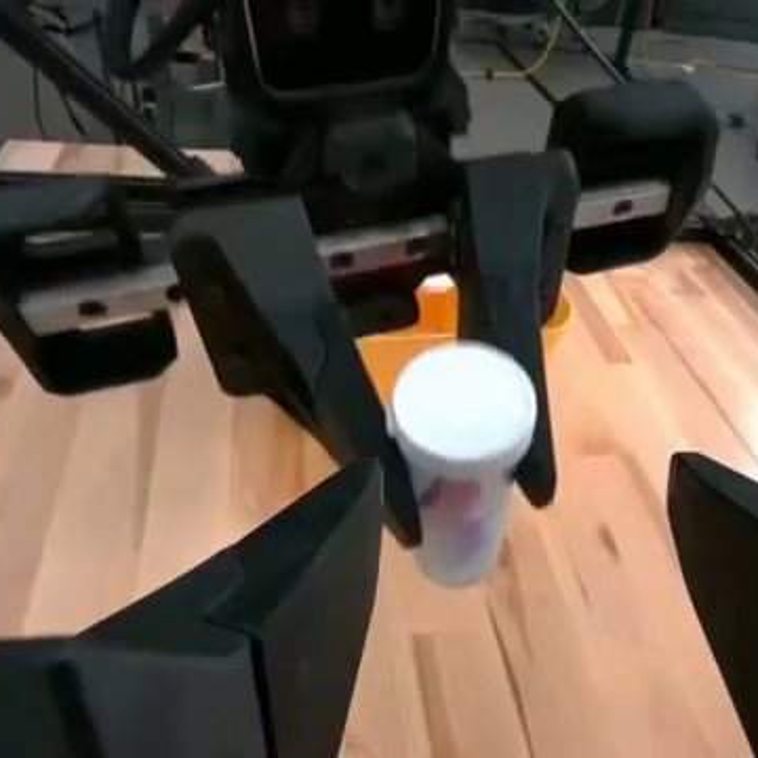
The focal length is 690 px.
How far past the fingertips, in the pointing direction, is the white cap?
19 millimetres
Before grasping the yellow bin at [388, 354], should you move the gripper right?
nope
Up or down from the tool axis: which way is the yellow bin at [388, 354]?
down
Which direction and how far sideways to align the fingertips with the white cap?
13 millimetres left
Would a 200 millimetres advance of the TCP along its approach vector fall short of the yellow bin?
yep
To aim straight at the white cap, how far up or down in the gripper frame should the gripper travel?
8 millimetres up
